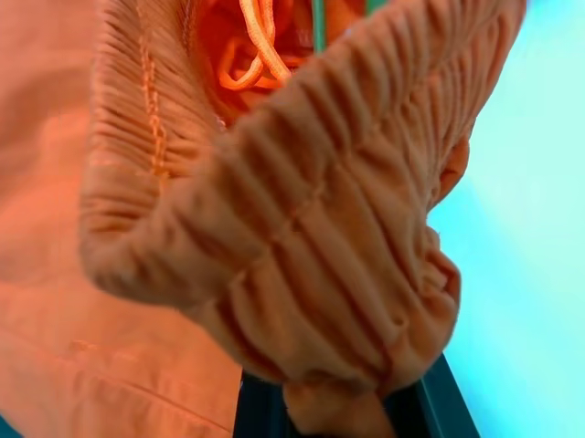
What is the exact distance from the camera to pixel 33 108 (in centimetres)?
19.0

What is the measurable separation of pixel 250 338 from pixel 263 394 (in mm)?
12

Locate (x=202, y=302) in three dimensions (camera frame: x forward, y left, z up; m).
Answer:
(0.061, 0.014, -0.014)

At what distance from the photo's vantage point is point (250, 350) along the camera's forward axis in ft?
0.20

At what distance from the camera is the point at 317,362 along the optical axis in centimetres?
5.9

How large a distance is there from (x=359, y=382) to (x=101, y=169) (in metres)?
0.06

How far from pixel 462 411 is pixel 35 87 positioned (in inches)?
9.28

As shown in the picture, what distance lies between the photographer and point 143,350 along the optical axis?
14.4cm

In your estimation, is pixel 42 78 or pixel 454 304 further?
pixel 42 78

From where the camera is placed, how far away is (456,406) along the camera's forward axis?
0.06m

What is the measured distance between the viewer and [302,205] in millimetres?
60

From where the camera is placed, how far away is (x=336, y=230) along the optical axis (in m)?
0.06

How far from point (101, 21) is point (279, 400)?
10.5cm

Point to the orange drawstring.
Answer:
[260,46]

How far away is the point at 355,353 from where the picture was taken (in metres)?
0.06

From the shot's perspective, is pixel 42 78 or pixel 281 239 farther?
pixel 42 78

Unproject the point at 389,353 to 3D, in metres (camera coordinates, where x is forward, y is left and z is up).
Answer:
(0.060, -0.017, -0.023)

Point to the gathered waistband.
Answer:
[348,274]
